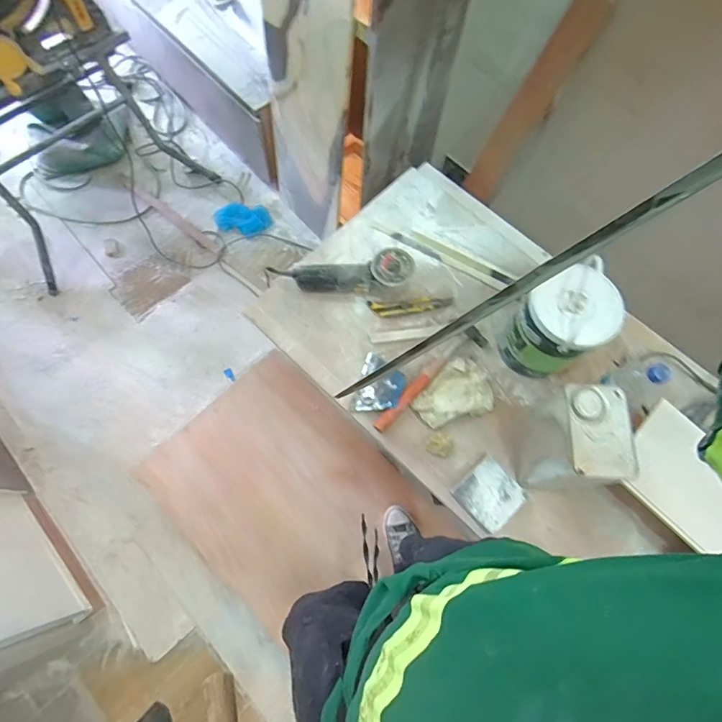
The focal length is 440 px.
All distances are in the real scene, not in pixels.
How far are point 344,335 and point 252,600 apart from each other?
0.88 metres

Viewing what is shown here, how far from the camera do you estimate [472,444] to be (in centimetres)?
94.8

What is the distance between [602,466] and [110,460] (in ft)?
4.69

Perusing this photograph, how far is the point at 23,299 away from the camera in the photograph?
1.65 m

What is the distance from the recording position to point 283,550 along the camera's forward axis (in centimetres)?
136.1

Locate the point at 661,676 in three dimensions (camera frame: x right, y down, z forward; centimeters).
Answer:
(13.8, 14.5, 20.3)

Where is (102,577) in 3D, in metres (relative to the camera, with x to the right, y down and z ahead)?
(-0.776, 0.651, 1.329)

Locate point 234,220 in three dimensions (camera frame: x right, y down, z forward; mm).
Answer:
(-508, -563, 1773)

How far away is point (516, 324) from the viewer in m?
0.93

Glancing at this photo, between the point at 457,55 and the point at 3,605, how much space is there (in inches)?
70.36

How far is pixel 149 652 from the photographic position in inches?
49.75

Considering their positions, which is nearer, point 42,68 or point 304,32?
point 304,32

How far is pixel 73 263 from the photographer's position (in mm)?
1715

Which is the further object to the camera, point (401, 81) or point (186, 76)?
point (186, 76)

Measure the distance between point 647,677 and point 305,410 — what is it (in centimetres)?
133.4

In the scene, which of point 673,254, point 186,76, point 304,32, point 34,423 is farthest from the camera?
point 186,76

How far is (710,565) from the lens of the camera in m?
0.26

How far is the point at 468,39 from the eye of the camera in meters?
1.18

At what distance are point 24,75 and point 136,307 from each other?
0.74 m

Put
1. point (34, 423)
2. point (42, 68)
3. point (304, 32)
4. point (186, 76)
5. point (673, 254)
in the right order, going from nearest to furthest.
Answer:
point (673, 254), point (304, 32), point (42, 68), point (34, 423), point (186, 76)

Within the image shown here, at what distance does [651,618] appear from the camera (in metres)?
0.24

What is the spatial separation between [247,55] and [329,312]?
112.4 cm

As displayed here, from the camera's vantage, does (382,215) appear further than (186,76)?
No
